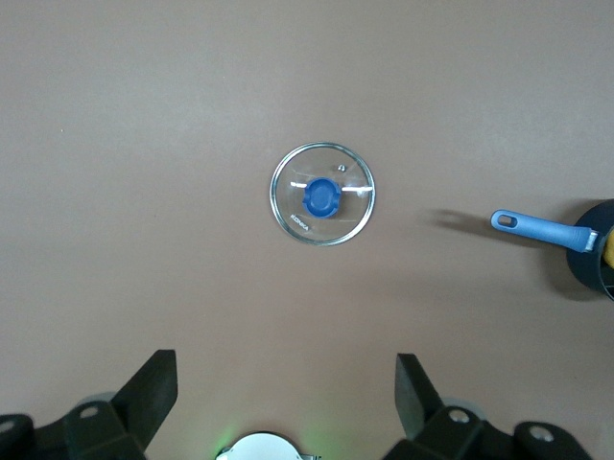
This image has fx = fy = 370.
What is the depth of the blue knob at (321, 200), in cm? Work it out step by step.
Physical span ≈ 6.3 cm
Opposite edges: (318, 218), (325, 177)
Span in pixels = √((325 − 318)² + (218 − 177)²) = 42 px
Distance from the camera = focal length × physical span ÷ span in pixels = 370 × 6.3 ÷ 42 = 55.5 cm
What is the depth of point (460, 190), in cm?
61.2
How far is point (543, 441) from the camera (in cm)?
9.3
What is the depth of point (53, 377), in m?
0.699
